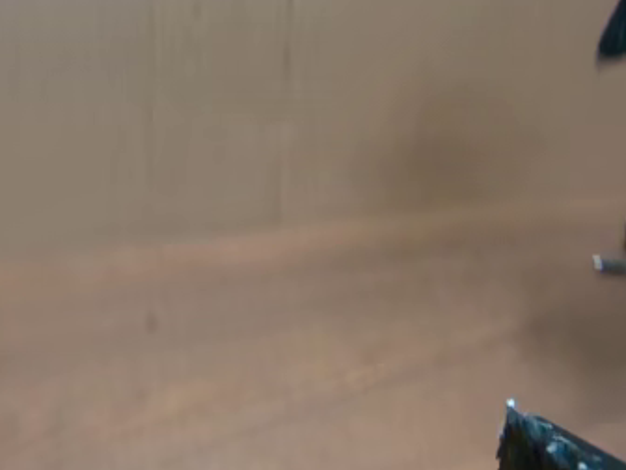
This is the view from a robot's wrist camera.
Measured from the camera, the farther of the point at column 71, row 435 and the point at column 202, row 347 is the point at column 202, row 347.
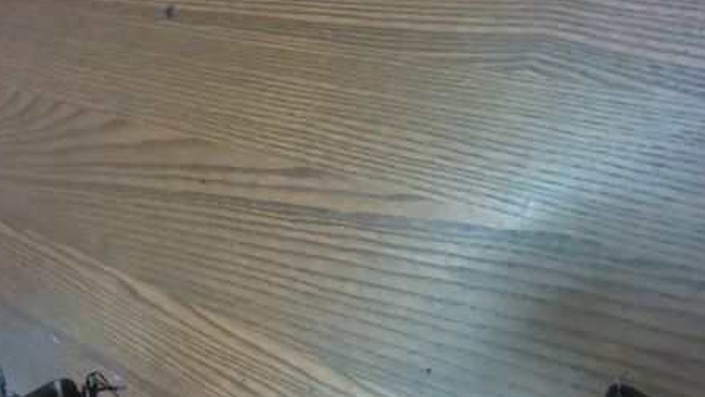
Measured from the camera, the farther of the point at column 256, row 89 and the point at column 458, row 331 is the point at column 256, row 89.
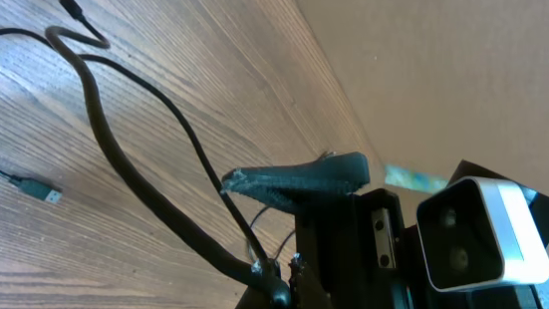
Measured from the camera, the farther of the point at column 356, row 34 and the point at column 384, row 266 is the point at column 356, row 34.
